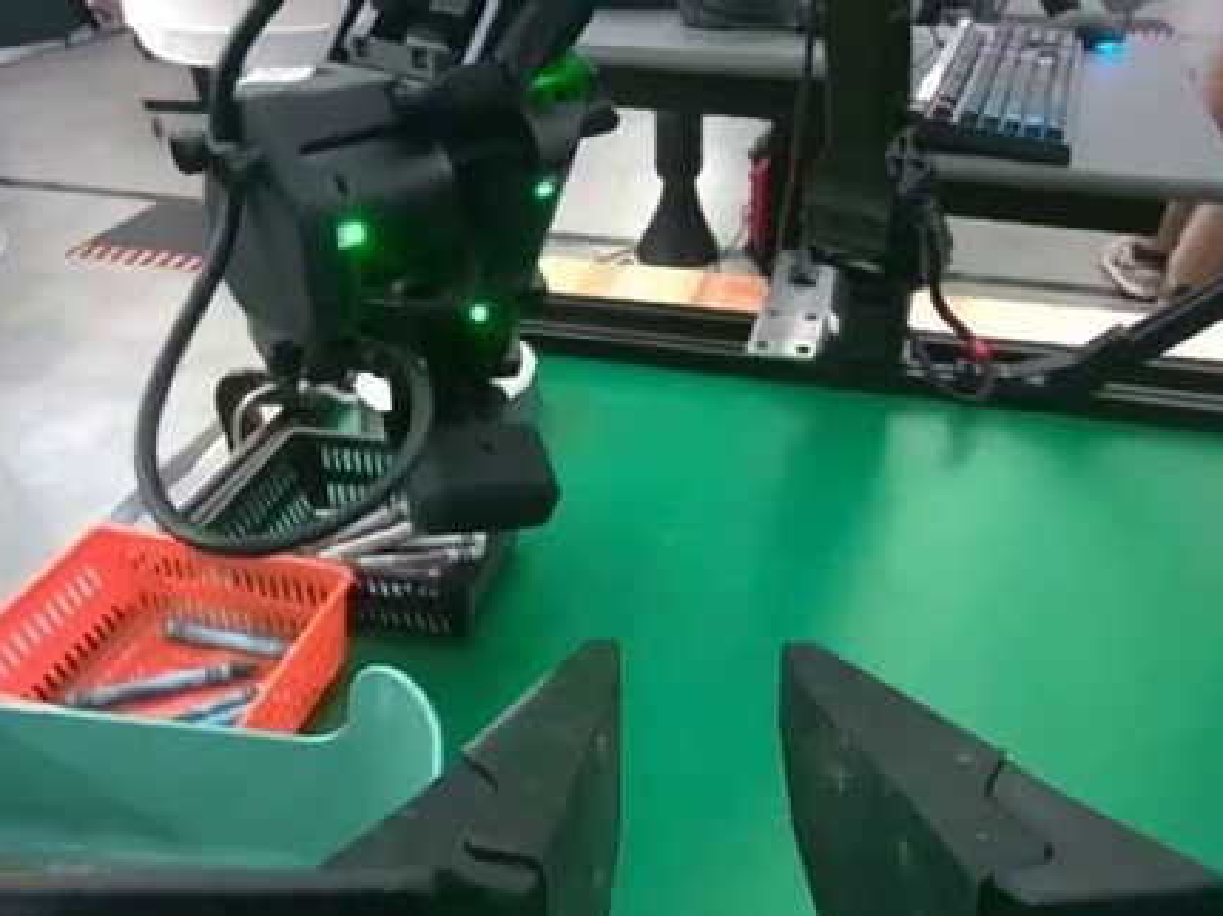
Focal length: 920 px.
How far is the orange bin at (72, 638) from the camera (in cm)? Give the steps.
Real size ~ 15.7 cm
Edges: (5, 608), (344, 644)
Size in pixels = sqrt((344 - 5)**2 + (644 - 608)**2) = 341 px
Depth = focal length * real size / size in pixels = 920 * 15.7 / 341 = 42.4 cm
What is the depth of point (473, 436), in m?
0.381
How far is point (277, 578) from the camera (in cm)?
45.3
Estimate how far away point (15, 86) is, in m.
4.482
